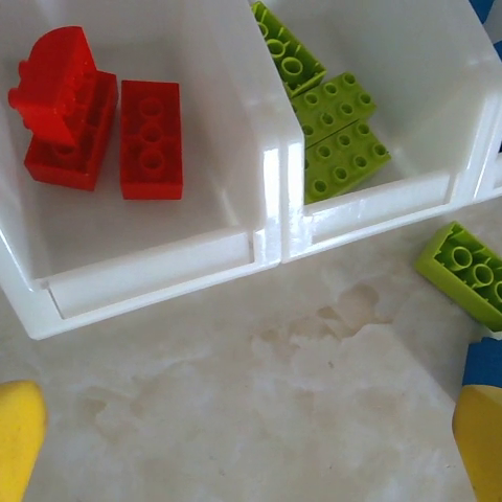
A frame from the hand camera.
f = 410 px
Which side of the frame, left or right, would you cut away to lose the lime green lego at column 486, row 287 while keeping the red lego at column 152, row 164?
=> right
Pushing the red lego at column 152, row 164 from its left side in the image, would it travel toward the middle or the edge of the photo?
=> the middle
